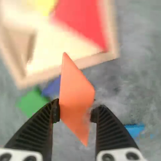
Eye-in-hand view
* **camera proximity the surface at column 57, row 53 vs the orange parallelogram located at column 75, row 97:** the orange parallelogram located at column 75, row 97
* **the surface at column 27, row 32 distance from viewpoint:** 6.7 inches
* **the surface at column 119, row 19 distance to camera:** 6.4 inches
